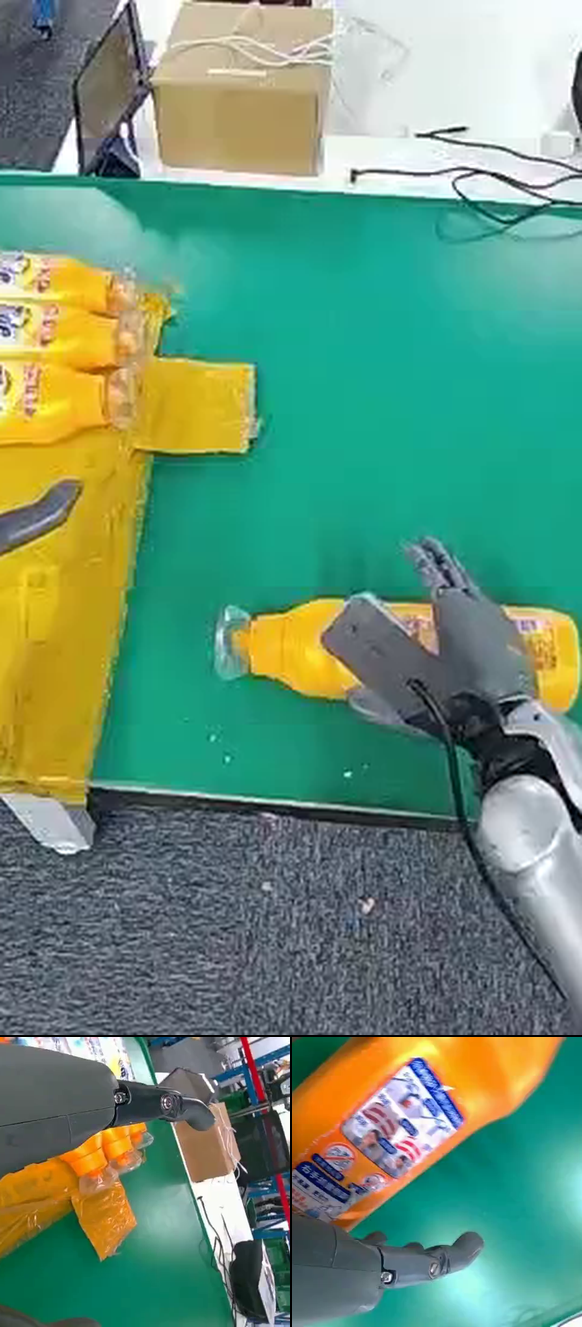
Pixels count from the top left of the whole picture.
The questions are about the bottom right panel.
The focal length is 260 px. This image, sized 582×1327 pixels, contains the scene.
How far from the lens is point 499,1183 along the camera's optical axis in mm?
266

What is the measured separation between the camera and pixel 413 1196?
0.241 meters

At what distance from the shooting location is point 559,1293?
20.66 inches

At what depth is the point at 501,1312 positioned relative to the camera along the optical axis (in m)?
0.516

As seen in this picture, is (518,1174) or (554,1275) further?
(554,1275)

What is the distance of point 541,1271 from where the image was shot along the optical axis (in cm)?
43.7

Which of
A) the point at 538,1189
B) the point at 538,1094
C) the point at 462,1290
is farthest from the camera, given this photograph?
the point at 462,1290

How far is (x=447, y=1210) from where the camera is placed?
0.880ft

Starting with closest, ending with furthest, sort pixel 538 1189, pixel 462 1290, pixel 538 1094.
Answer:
pixel 538 1094 → pixel 538 1189 → pixel 462 1290

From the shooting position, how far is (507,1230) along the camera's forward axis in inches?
12.91

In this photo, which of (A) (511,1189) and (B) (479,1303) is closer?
(A) (511,1189)

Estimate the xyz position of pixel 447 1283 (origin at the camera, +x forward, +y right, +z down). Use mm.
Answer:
(377, 14, 147)

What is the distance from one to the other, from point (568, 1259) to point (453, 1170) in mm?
315

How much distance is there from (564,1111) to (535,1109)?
0.030m

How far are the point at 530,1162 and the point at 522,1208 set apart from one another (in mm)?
68

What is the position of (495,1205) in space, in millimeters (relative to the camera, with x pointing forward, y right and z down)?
(287, 62, 25)

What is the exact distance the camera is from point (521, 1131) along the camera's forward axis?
0.755ft

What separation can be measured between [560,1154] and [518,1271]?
224mm

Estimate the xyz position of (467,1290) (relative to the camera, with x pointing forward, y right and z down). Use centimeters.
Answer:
(41.4, 4.7, 17.2)

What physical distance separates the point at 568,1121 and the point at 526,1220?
13.2cm

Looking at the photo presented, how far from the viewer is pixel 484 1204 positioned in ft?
0.919

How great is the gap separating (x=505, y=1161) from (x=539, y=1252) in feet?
0.685

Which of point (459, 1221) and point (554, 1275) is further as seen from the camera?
point (554, 1275)
